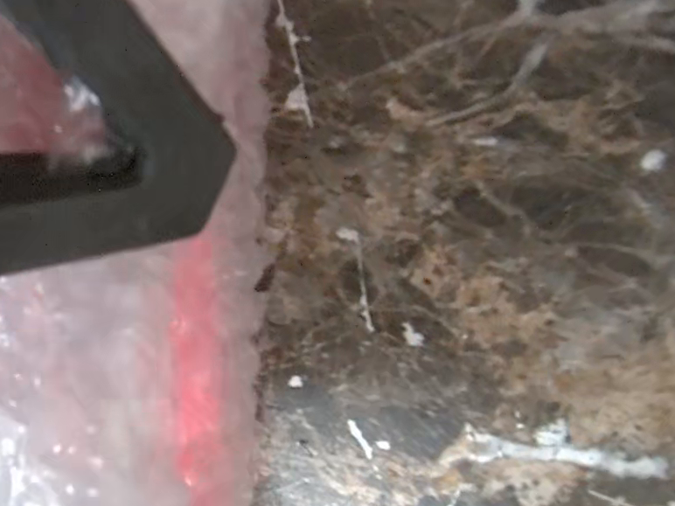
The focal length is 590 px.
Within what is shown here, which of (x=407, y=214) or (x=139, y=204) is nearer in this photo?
(x=139, y=204)

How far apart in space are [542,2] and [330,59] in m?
0.042

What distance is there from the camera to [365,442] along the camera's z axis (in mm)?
154

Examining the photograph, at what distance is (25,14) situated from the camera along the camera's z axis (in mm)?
57

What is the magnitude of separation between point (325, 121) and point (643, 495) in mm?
109

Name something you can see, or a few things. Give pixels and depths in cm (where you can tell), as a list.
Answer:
- table (588, 356): 15.4 cm
- wrap (80, 446)

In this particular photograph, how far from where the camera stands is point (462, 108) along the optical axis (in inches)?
5.84

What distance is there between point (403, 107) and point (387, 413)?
0.068 metres

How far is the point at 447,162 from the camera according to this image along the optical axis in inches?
5.87

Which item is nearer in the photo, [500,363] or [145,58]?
[145,58]

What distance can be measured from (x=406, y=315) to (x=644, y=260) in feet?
0.159

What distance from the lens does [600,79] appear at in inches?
5.87

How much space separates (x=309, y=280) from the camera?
5.91 inches

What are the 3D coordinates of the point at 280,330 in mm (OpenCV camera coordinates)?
(-15, 18, 151)

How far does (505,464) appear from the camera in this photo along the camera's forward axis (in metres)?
0.156

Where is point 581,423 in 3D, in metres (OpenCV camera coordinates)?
(0.053, 0.038, 0.155)

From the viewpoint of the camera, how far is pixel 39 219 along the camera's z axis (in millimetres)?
69
